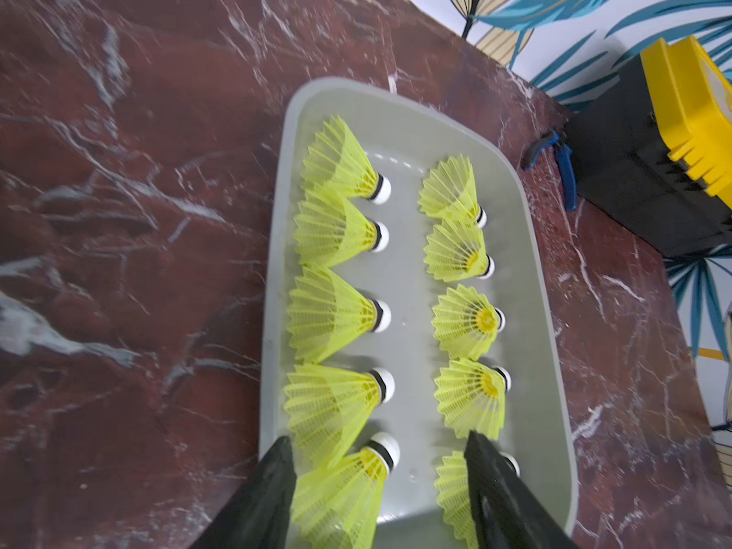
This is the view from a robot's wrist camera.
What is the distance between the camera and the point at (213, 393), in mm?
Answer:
It's roughly 210 mm from the lens.
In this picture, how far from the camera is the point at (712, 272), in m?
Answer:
It's 0.575 m away.
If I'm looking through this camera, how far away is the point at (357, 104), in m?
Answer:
0.266 m from the camera.
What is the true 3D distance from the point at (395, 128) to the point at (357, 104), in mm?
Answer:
It comes to 47 mm.
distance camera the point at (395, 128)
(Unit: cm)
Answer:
29.6 cm.
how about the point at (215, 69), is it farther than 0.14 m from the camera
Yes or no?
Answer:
Yes.
